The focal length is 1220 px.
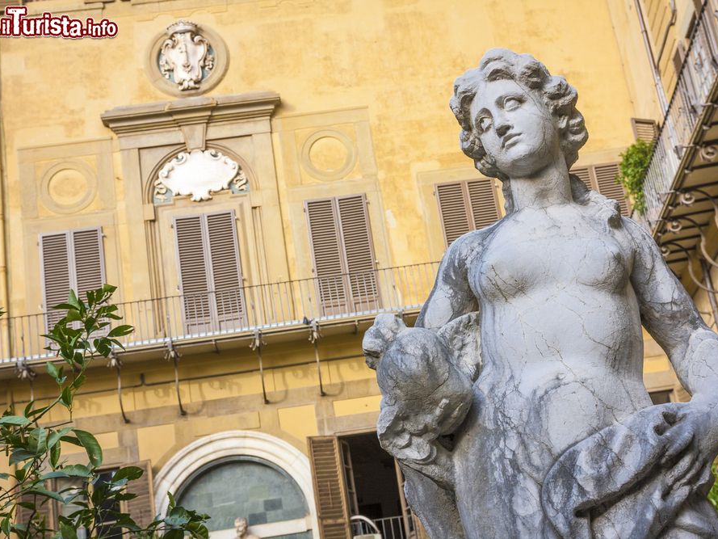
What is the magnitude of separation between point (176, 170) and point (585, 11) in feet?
23.3

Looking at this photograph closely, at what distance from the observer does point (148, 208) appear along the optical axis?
1868cm

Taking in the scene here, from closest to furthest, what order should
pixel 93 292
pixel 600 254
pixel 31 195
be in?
pixel 600 254 → pixel 93 292 → pixel 31 195

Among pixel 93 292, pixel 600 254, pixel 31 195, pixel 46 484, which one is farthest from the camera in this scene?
pixel 31 195

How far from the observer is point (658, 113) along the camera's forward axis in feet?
58.1

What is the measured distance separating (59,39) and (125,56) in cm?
118

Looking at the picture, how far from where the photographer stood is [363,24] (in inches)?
776

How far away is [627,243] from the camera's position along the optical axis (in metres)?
2.83

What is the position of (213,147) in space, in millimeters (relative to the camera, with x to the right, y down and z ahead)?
(-2284, -1916, 19088)

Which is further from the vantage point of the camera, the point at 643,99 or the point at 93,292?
the point at 643,99

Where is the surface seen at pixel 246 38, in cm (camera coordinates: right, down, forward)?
(-181, -373, 1962)

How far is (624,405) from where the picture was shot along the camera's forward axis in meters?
2.58

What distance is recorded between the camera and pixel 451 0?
19.9 metres

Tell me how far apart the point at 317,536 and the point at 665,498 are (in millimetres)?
14924

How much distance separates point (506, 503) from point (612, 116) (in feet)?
56.5

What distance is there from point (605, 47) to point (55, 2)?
9013 millimetres

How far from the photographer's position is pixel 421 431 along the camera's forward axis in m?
2.55

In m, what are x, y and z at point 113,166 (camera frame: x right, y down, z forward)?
(-3.84, -1.62, 18.98)

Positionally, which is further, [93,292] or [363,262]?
[363,262]

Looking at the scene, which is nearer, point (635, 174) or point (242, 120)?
point (635, 174)

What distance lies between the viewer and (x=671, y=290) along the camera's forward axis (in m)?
2.84

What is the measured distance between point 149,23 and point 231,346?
5733 mm

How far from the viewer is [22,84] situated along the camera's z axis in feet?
63.6
